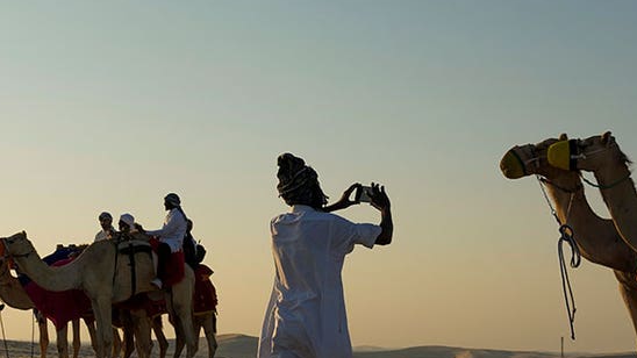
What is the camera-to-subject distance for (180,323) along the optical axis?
18046mm

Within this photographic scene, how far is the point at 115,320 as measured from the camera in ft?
63.9

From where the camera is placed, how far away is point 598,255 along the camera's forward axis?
10.3 metres

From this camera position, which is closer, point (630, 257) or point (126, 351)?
point (630, 257)

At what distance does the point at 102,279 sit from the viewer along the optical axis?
17.5m

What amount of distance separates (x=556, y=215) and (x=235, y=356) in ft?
171

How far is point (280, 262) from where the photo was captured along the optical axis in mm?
6435

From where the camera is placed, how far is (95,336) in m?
17.8

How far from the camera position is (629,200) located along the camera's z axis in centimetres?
1003

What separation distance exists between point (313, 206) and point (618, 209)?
4508 millimetres

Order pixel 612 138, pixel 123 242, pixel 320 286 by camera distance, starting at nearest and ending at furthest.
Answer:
pixel 320 286, pixel 612 138, pixel 123 242

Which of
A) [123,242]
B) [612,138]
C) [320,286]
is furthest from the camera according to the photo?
[123,242]

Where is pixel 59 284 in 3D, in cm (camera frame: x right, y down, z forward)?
(-414, 169, 1727)

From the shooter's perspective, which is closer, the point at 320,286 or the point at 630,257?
the point at 320,286

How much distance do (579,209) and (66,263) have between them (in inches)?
420

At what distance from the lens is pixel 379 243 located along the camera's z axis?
6397mm

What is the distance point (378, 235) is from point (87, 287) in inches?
468

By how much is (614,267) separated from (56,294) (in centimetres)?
1059

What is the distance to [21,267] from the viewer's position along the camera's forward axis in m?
17.2

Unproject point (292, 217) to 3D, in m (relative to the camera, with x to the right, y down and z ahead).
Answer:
(-0.16, 0.23, 6.42)

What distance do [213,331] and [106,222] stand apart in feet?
9.44

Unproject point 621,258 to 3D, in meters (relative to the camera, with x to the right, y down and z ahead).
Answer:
(2.97, 0.78, 10.46)
